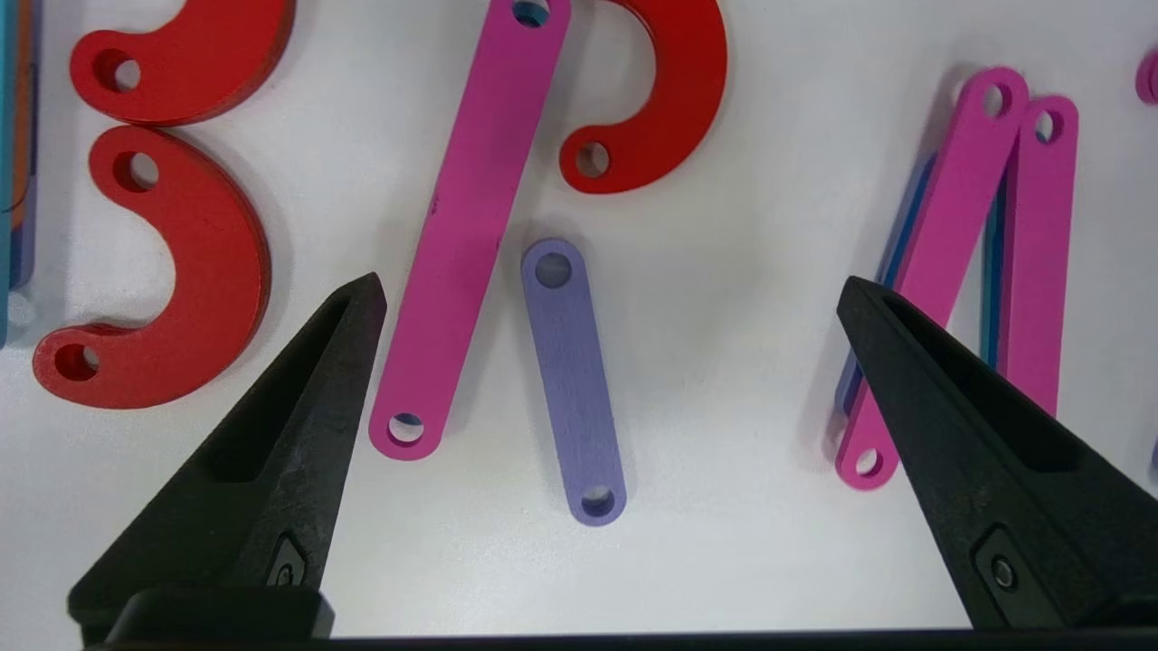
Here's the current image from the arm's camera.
Toward the short purple strip seen at x=574, y=381, the red C-curve seen at x=669, y=99 needs a camera-frame move of 0.03 m to the left, 0.08 m down and 0.01 m forward.
Vertical direction of the long pink strip seen at x=470, y=226 from the red C-curve in the frame: down
direction to move the red C-curve to reach the long pink strip seen at x=470, y=226, left or right: left
